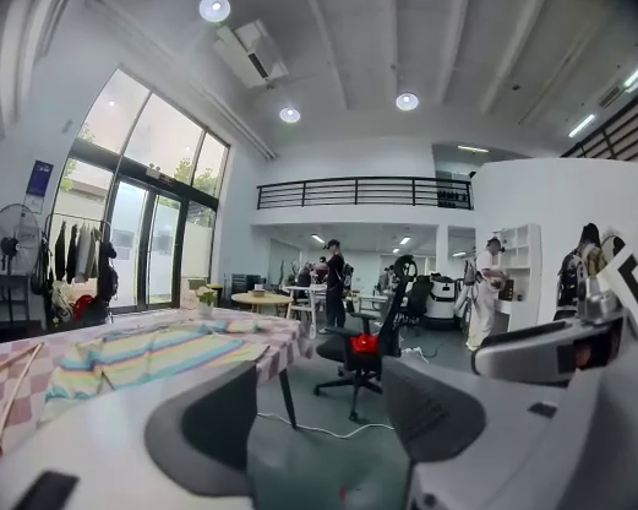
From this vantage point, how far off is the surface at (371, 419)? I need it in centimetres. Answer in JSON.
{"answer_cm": 94.0}
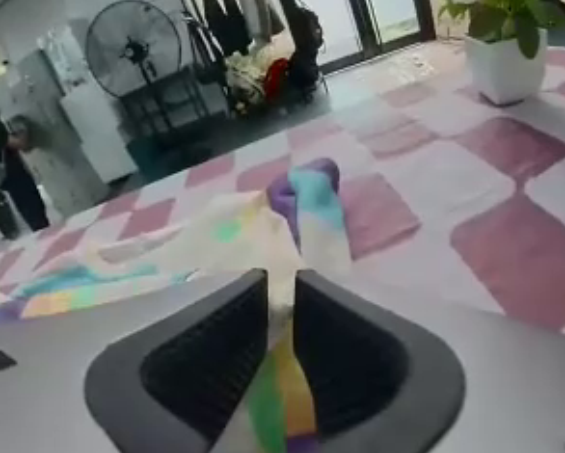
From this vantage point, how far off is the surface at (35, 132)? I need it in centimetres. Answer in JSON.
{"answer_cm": 239.4}
